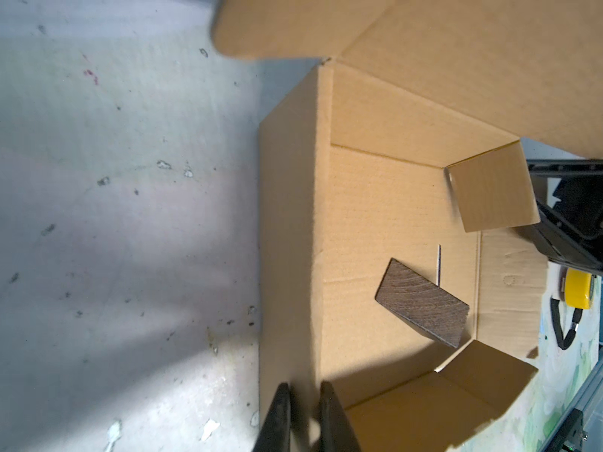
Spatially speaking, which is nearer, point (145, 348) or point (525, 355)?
point (145, 348)

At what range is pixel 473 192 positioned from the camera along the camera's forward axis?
0.580 feet

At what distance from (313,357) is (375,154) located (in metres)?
0.115

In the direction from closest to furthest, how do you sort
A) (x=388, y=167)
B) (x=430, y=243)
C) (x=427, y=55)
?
(x=427, y=55) → (x=388, y=167) → (x=430, y=243)

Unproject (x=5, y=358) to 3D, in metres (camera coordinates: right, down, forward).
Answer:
(-0.097, 0.040, 0.080)

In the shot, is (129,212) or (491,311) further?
(491,311)

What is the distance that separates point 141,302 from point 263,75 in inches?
4.26

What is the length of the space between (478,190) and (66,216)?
0.220 m

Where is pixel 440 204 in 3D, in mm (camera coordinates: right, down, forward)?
(101, -13, 185)

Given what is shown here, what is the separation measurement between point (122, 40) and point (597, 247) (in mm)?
269

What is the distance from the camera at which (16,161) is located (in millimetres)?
84

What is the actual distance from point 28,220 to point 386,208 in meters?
0.160

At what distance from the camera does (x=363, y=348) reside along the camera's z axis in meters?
0.151

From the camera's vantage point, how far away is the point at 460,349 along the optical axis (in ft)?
0.659

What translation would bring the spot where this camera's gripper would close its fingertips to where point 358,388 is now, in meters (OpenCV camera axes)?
(0.035, 0.035, 0.060)

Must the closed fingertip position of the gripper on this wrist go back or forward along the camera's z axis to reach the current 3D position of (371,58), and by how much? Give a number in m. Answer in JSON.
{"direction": "back", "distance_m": 0.018}

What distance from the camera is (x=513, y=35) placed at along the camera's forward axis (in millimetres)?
59

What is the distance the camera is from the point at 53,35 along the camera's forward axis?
9.0 centimetres

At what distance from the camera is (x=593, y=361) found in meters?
0.450

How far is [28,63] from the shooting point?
8.7 cm

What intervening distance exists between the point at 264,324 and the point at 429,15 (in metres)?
0.112

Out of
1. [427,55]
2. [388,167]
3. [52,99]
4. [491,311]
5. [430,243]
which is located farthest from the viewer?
[491,311]

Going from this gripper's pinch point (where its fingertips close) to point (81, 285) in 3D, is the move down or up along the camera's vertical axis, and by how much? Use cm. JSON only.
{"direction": "up", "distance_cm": 3.8}

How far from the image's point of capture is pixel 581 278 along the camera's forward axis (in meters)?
0.323

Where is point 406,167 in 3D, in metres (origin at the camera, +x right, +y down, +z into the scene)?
(0.067, -0.034, 0.166)

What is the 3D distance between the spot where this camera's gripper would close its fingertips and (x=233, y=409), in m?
0.048
